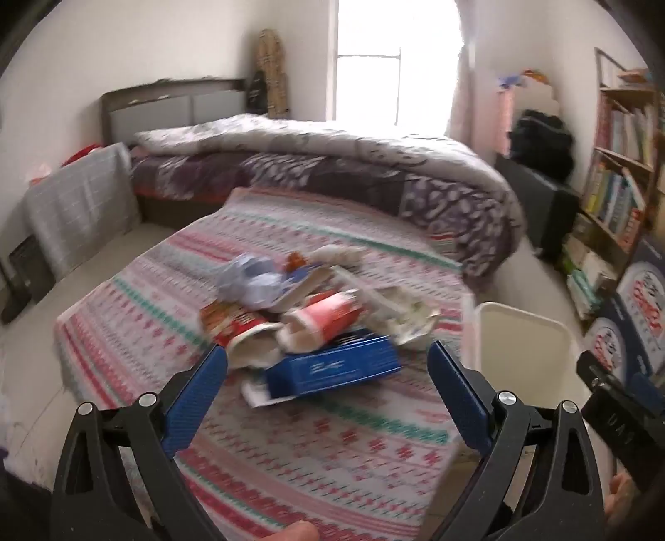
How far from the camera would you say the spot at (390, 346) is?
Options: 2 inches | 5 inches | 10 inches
10 inches
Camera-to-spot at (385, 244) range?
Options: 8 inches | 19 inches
19 inches
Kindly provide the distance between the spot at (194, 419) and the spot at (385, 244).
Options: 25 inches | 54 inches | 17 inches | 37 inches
17 inches
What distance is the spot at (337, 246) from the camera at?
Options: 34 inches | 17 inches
17 inches
